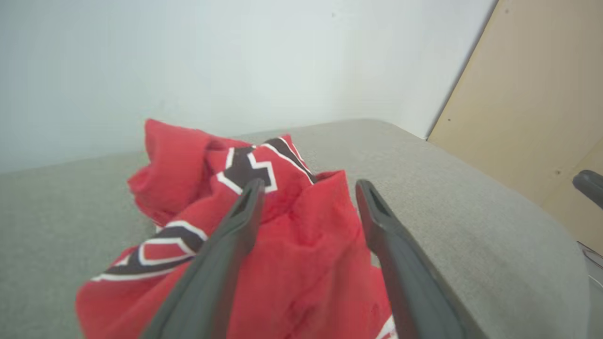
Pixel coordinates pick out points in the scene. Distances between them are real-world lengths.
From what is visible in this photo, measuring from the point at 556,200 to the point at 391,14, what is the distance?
0.795 metres

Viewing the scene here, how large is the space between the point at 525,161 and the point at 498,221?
633 millimetres

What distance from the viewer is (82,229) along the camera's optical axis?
0.173 meters

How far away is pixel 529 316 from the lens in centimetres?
21.6

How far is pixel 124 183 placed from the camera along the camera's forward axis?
22.7 cm

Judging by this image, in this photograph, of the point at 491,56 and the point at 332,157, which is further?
the point at 491,56

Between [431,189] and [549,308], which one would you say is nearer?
[549,308]

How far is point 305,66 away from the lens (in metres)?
0.581

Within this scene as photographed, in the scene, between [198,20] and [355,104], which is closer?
[198,20]

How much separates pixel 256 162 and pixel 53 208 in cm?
20.4

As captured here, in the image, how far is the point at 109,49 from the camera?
13.48 inches

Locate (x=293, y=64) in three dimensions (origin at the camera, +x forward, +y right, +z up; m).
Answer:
(0.555, -0.019, 0.282)

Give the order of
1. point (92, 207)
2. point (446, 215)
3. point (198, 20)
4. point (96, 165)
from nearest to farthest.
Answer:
point (92, 207) → point (96, 165) → point (446, 215) → point (198, 20)

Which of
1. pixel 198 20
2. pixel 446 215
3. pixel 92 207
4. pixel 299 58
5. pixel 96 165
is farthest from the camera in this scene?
pixel 299 58

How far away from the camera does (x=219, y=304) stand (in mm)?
62

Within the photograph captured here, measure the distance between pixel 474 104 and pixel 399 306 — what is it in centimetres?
107.2

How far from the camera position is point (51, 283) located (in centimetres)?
13.7

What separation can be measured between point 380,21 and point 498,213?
59.4 cm

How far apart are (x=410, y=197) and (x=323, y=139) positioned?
7.60 inches

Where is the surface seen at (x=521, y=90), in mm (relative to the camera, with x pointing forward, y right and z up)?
(717, 725, 295)

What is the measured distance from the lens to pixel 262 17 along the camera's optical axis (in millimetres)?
456

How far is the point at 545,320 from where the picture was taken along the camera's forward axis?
21.4 centimetres

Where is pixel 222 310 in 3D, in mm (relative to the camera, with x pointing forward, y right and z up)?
(64, -23, -38)
